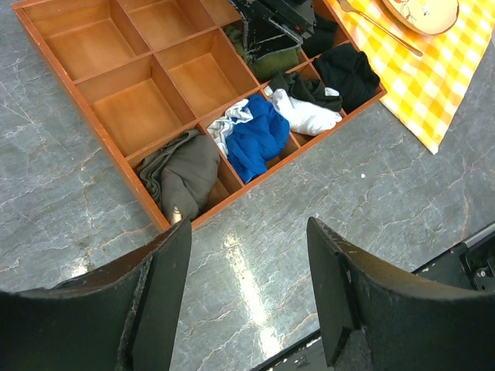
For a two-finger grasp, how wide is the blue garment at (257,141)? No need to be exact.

6 cm

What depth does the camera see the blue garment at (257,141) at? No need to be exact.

32 cm

